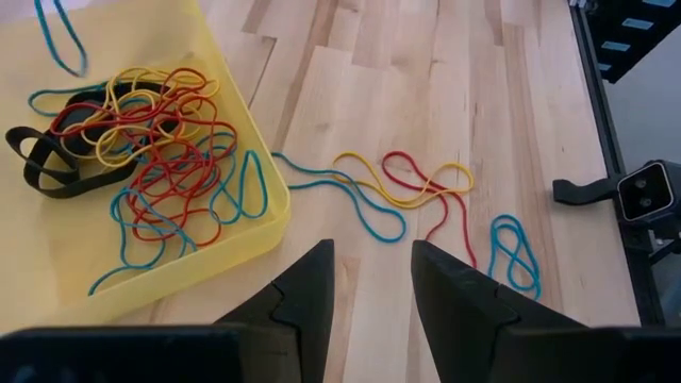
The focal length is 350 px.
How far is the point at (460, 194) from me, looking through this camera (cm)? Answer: Estimated at 31.6 cm.
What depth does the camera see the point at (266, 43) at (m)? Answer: Approximately 0.385 m.
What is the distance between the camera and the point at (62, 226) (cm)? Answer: 27.0 cm.
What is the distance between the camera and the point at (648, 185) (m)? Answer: Roughly 0.290 m.
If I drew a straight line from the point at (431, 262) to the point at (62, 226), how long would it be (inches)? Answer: Close to 12.0 in.
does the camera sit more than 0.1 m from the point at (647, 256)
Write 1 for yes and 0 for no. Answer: 1
